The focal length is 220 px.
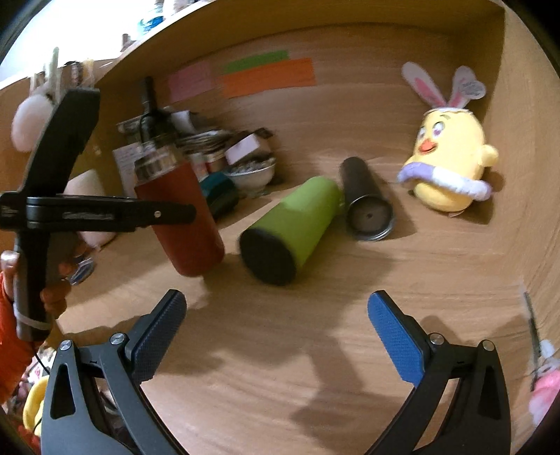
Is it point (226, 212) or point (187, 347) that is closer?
point (187, 347)

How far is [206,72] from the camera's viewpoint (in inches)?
15.97

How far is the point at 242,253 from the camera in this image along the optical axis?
0.704ft

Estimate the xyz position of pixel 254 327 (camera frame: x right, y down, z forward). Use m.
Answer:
(-0.018, 0.084, 0.176)

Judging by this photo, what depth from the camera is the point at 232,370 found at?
14.1 cm

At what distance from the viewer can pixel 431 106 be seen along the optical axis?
11.13 inches

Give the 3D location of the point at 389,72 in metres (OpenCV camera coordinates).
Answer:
(0.223, -0.314, 0.290)

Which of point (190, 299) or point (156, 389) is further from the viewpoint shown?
point (190, 299)

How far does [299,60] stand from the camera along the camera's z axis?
0.338 m

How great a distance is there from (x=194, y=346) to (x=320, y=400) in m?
0.114

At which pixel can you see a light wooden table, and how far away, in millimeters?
(280, 350), 154 millimeters

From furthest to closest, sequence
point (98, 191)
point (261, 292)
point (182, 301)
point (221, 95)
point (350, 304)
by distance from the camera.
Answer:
point (221, 95) > point (98, 191) > point (261, 292) > point (350, 304) > point (182, 301)

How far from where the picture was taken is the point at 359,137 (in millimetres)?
392

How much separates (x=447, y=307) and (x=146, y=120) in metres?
0.532

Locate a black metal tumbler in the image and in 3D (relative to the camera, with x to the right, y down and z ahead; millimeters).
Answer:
(368, 200), at (109, -38, 236)

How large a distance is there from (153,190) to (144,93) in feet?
1.027

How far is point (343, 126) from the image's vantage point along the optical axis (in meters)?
0.392

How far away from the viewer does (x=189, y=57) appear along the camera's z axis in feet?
1.148

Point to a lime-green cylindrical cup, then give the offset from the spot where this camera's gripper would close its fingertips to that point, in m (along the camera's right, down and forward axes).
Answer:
(294, 224), offset (0.017, -0.044, 0.076)
